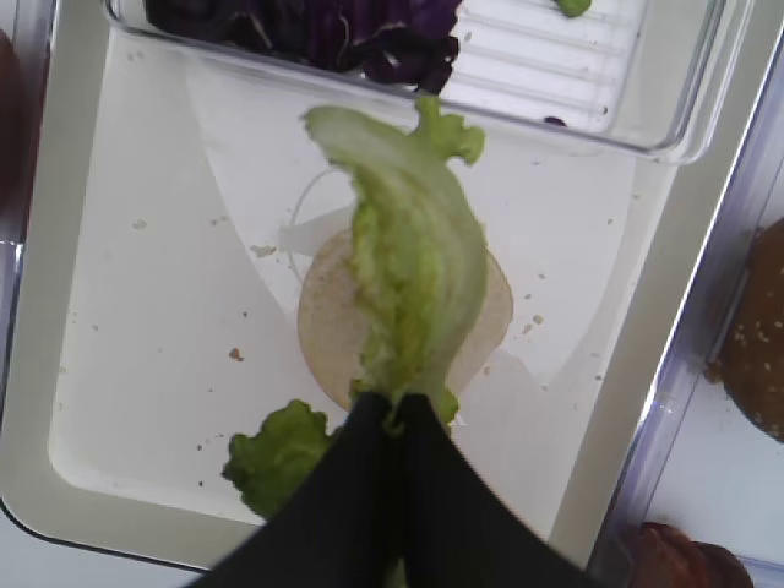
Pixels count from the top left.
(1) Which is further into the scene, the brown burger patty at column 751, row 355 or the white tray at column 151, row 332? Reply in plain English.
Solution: From the camera's viewpoint, the farther of the brown burger patty at column 751, row 355 and the white tray at column 151, row 332 is the white tray.
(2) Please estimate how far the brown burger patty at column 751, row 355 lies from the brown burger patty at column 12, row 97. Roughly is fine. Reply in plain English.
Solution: The 3D distance between the brown burger patty at column 751, row 355 and the brown burger patty at column 12, row 97 comes to 279 mm.
